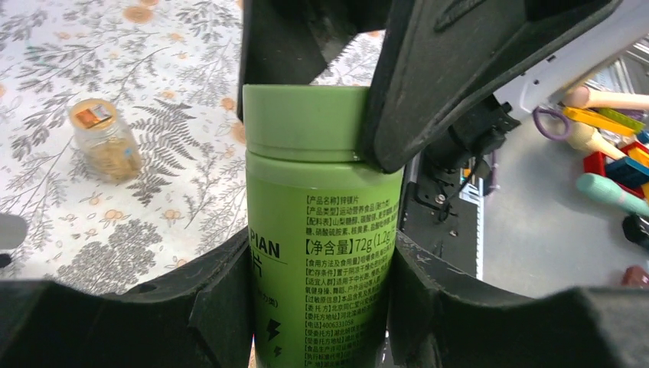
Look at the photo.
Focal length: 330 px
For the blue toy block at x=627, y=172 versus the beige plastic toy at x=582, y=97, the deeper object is the beige plastic toy.
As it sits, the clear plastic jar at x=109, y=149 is 4 inches tall.
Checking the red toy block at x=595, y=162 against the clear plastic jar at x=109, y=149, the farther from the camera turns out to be the red toy block.
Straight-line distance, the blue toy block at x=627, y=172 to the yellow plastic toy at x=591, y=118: 5 inches.
